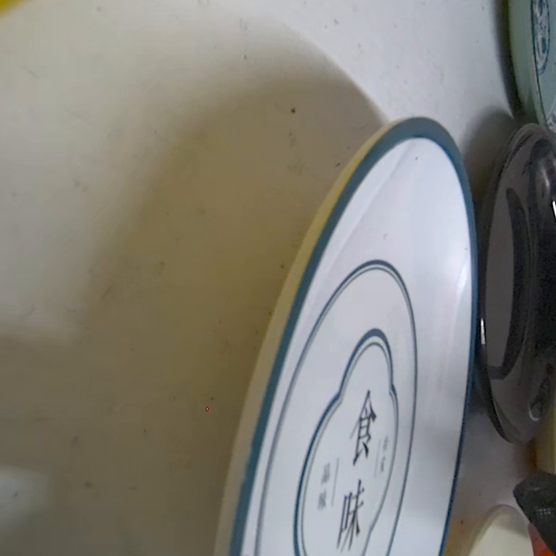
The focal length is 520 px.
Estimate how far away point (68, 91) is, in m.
0.10
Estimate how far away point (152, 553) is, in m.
0.12
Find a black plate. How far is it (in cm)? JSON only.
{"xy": [524, 211], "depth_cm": 27.2}
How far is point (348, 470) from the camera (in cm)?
15.4
